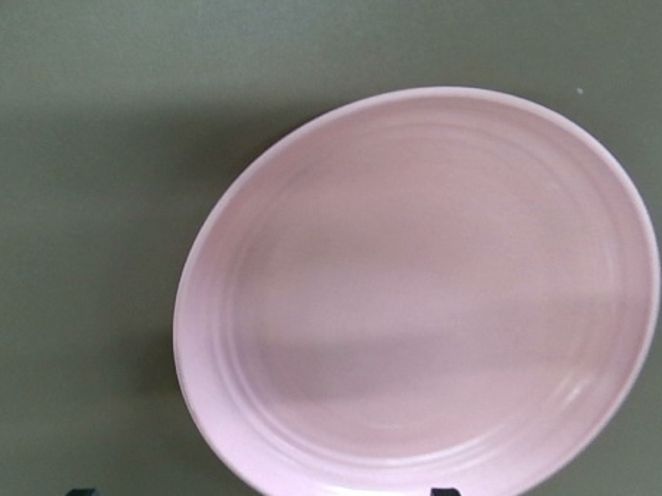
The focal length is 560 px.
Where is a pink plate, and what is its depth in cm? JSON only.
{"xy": [417, 304], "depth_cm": 24.6}
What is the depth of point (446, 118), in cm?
20.3
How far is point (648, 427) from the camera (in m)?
0.29
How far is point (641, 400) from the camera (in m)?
0.28
